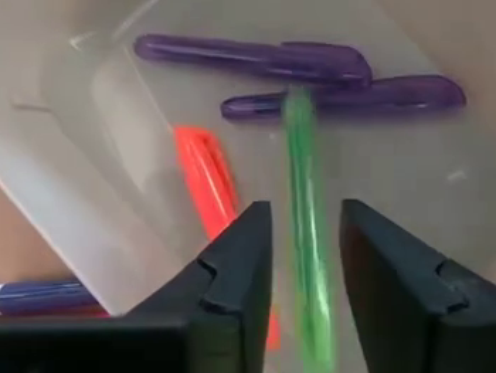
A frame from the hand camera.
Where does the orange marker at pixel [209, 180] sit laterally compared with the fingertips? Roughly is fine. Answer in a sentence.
Seen from the wrist camera, the orange marker at pixel [209, 180] is offset from the fingertips by 0.03 m left.
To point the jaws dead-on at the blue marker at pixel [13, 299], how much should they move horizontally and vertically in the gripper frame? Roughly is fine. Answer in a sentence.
The sideways and vertical offset from the gripper's axis to the blue marker at pixel [13, 299] is 0.11 m left and 0.06 m down.
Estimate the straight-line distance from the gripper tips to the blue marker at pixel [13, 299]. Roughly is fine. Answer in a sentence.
The straight-line distance between the gripper tips and the blue marker at pixel [13, 299] is 0.13 m.
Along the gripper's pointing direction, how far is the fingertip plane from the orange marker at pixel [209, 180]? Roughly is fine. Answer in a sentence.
Along the gripper's pointing direction, the orange marker at pixel [209, 180] lies ahead of the fingertips by 0.06 m.
